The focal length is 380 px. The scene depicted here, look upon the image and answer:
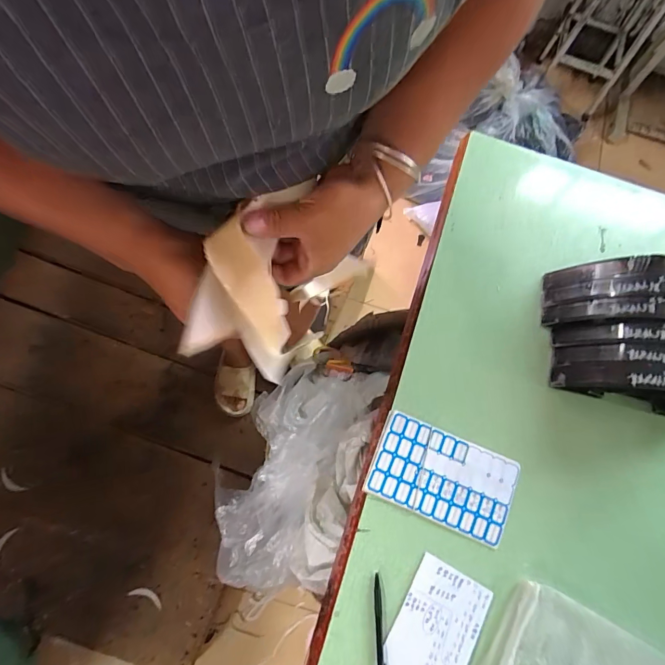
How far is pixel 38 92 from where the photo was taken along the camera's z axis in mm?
168

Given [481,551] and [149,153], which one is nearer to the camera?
[149,153]

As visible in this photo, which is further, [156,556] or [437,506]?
[156,556]

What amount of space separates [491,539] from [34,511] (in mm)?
1169

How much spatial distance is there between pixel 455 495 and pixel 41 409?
45.56 inches

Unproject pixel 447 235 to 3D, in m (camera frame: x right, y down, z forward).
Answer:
(0.199, -0.165, 0.650)

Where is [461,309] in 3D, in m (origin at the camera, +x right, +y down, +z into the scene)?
(0.215, -0.037, 0.617)

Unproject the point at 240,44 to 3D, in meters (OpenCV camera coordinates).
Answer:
(-0.038, -0.121, 0.168)

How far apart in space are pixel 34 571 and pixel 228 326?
1.129 meters

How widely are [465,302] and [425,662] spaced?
0.505 meters

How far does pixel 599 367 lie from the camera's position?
53.0cm

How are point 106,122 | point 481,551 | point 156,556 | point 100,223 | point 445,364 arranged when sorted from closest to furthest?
point 106,122, point 100,223, point 481,551, point 445,364, point 156,556

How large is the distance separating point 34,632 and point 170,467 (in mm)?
468

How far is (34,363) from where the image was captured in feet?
3.676

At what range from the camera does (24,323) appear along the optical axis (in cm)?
113.5

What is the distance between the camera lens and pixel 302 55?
18.3cm

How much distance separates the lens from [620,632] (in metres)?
0.456

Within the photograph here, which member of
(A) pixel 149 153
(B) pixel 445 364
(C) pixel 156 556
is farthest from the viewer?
(C) pixel 156 556

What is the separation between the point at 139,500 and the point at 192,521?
16.1cm

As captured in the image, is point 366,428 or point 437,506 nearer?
point 437,506

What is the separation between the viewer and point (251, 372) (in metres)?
1.142

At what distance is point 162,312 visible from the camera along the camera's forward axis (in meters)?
1.197

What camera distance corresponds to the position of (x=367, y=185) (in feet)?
1.031
